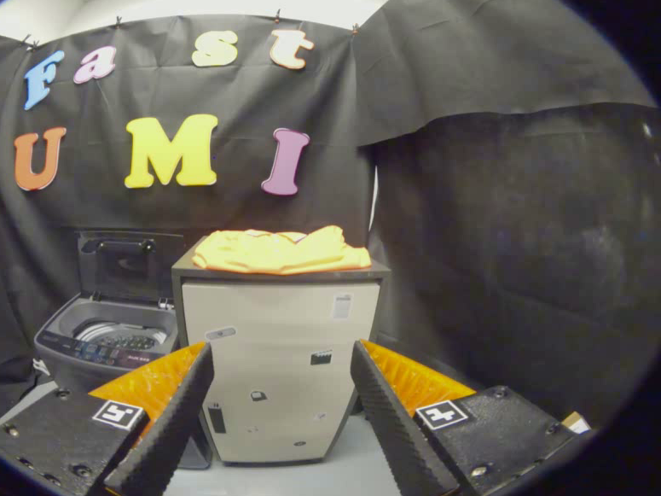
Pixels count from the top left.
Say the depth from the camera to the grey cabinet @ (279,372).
Around 50.4 cm
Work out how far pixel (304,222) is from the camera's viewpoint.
Around 103.7 cm
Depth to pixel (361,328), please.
Around 51.6 cm
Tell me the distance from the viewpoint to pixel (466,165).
Around 61.5 cm
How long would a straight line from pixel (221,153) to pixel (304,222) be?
Around 42.9 cm
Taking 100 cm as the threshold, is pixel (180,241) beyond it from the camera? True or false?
False
